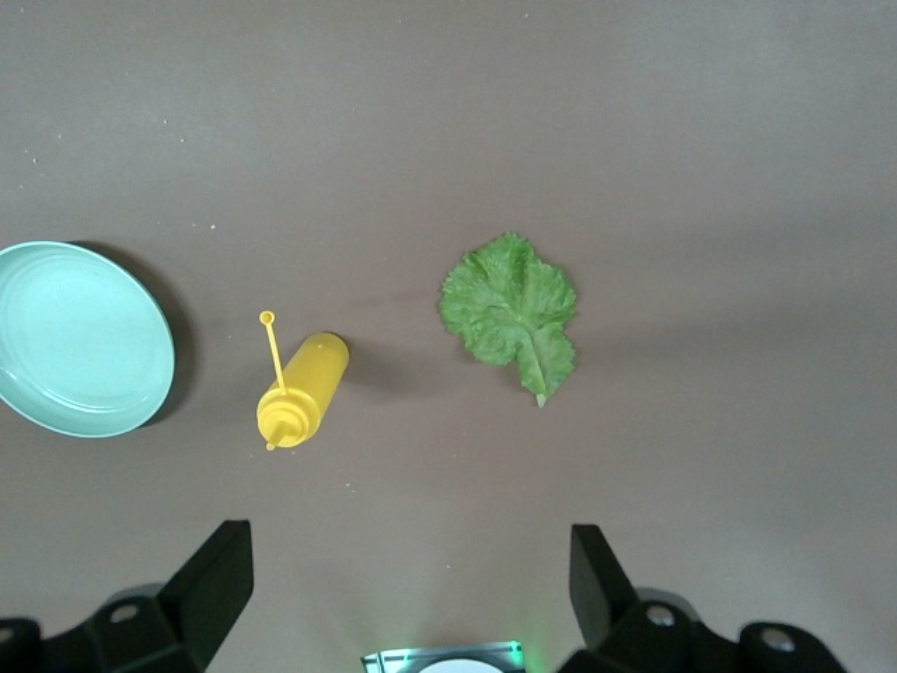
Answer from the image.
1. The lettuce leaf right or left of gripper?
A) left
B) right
B
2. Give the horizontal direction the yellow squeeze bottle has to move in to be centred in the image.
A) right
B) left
A
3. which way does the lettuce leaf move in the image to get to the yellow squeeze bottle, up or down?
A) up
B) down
B
